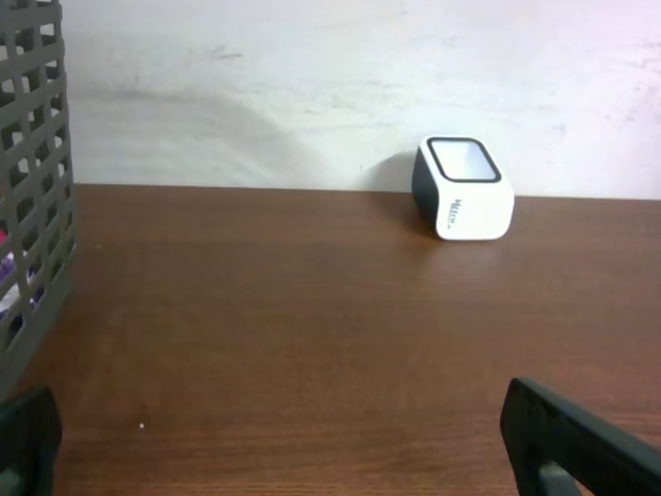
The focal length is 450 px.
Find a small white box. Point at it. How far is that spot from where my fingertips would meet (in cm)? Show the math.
Where the fingertips would meet: pixel (279, 407), depth ≈ 9.5 cm
Small white box: pixel (463, 191), depth ≈ 49.7 cm
Forward = object depth − fingertip depth = 49.7 − 9.5 = 40.2 cm
Right of the fingertips ≈ 19.9 cm
Down from the fingertips ≈ -9.6 cm
Straight-line distance = √(forward² + right² + down²) = √(40.2² + 19.9² + (-9.6)²) = 45.9 cm
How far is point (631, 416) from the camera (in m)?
0.31
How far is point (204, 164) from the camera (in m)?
0.61
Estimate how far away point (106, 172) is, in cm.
61.0
